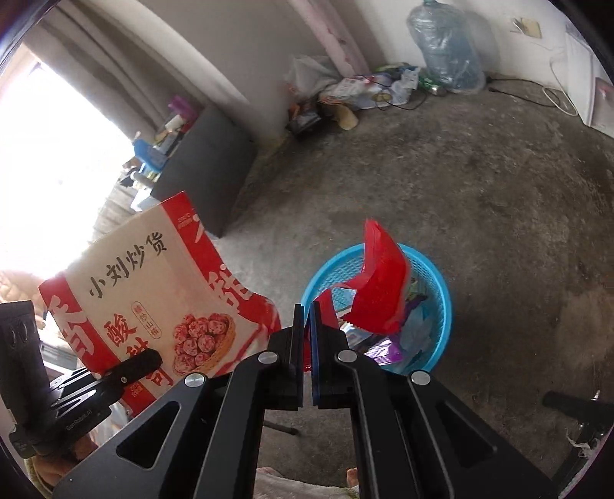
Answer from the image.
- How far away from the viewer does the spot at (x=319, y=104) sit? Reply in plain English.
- In camera coordinates, the spot at (x=319, y=104) has a depth of 35.7 inches.
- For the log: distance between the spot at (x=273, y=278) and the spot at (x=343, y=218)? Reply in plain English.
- The vector from the spot at (x=273, y=278) to the spot at (x=343, y=218) has a length of 11.7 inches.
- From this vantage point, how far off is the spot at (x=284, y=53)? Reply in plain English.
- Relative to the camera, the spot at (x=284, y=53) sits at a depth of 36.8 inches.
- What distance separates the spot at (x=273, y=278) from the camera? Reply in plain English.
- The depth of the spot at (x=273, y=278) is 30.6 inches.
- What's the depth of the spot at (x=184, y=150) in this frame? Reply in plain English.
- From the lens, the spot at (x=184, y=150) is about 34.3 inches away.
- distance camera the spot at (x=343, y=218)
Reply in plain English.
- The camera sees the spot at (x=343, y=218) at a depth of 28.4 inches.
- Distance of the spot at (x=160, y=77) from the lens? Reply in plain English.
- Along the camera's viewing axis, the spot at (x=160, y=77) is 33.7 inches out.
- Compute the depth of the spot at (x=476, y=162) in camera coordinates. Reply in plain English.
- In this image, the depth of the spot at (x=476, y=162) is roughly 20.9 inches.
